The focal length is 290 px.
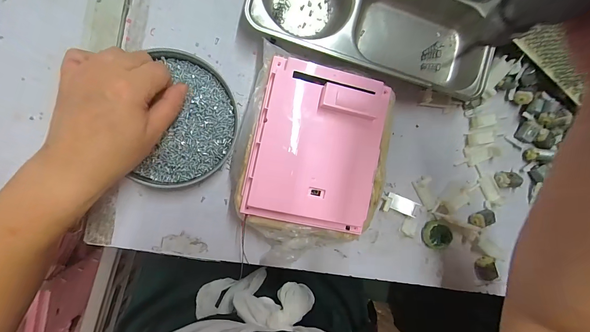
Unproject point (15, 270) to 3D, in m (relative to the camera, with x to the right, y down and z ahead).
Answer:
(-0.207, 0.077, 0.213)

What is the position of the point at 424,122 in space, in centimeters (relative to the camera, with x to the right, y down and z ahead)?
(16.3, -5.4, 36.2)

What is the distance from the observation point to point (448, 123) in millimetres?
369

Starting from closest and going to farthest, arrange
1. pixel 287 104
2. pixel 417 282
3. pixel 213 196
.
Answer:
pixel 287 104 < pixel 213 196 < pixel 417 282

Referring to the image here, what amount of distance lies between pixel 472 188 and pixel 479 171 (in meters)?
0.027

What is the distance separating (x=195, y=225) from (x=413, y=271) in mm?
275

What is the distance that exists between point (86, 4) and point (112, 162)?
0.184 meters

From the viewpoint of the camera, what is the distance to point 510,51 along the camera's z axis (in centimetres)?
34.8

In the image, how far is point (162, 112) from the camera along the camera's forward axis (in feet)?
0.840

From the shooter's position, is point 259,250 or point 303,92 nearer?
point 303,92

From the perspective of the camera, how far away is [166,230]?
316mm

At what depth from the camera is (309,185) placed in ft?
0.933

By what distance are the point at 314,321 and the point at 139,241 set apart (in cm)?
24.2

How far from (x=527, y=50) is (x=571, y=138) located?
0.694 feet

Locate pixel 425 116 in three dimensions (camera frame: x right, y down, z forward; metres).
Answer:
(0.164, -0.062, 0.361)

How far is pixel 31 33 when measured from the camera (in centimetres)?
28.4

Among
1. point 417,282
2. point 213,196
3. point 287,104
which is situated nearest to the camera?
point 287,104

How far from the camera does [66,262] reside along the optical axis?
0.581 meters

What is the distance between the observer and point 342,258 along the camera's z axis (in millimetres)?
353

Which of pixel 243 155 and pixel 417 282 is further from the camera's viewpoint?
pixel 417 282

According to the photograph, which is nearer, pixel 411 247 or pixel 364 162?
pixel 364 162

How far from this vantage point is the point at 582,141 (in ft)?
0.593

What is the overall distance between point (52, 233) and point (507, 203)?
1.584 feet
